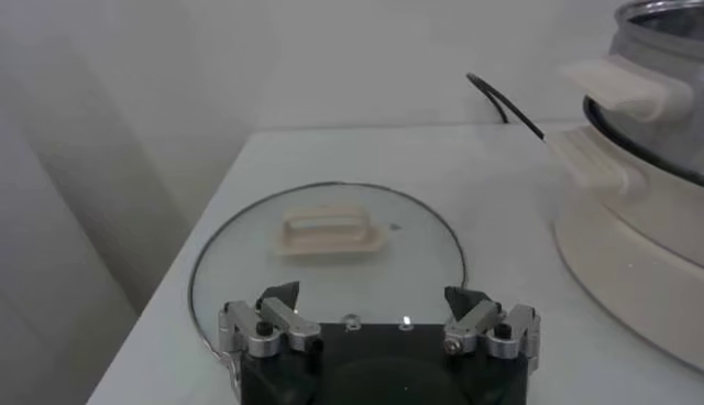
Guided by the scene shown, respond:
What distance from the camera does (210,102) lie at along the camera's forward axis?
0.62 m

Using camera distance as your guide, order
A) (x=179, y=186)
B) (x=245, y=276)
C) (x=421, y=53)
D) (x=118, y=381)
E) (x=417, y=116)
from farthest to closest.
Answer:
1. (x=179, y=186)
2. (x=417, y=116)
3. (x=421, y=53)
4. (x=245, y=276)
5. (x=118, y=381)

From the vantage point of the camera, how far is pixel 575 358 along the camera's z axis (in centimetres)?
29.0

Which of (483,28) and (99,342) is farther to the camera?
(99,342)

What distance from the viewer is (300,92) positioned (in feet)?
2.01

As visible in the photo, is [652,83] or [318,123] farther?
[318,123]

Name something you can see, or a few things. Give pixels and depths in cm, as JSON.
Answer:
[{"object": "cream handle", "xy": [327, 233], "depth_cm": 36.5}]

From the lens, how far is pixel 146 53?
0.58 m

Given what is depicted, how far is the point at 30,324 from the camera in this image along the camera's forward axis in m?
0.52

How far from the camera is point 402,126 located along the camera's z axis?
25.27 inches

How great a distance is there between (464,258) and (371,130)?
323mm

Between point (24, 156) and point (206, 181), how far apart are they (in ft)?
0.88

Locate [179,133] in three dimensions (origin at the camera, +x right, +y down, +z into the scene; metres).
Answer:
(-0.317, -0.128, 0.656)

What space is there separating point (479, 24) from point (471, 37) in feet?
0.07

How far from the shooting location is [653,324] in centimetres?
27.8

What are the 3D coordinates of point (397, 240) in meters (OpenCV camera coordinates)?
(0.048, 0.040, 0.400)

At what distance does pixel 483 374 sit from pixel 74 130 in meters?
0.79

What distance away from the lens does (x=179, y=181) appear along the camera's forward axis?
2.337 feet
